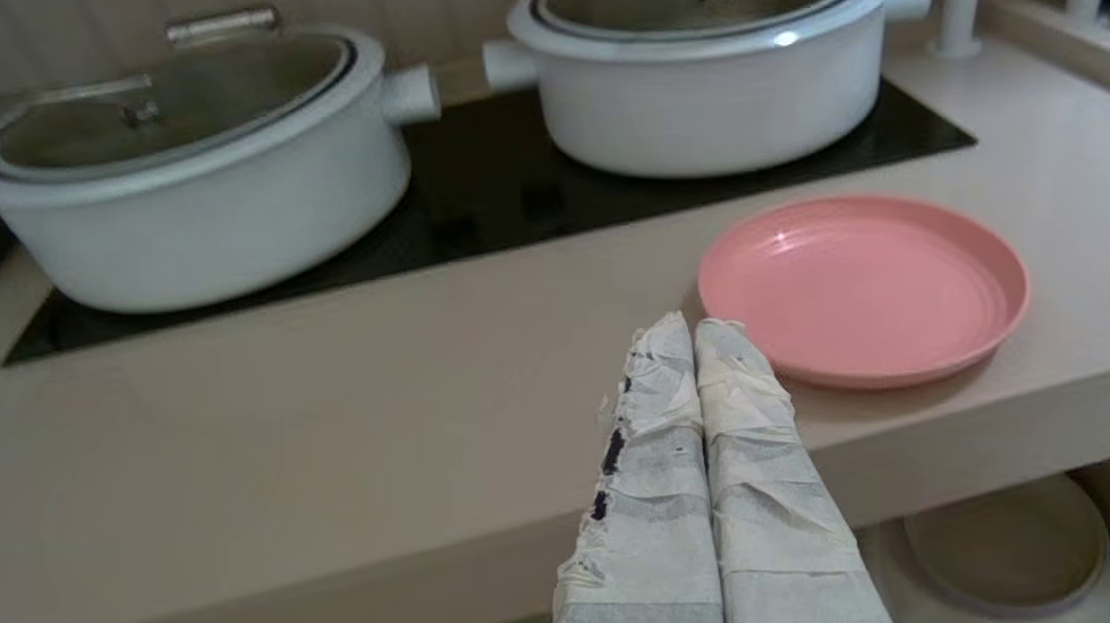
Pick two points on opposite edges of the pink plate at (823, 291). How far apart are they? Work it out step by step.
Real span ≈ 19.6 cm
Edges: (700, 291), (1028, 291)
Span in the image = 1028 − 700 = 328 px
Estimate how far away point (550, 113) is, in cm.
67.0
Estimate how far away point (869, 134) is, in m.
0.66
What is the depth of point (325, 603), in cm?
38.7
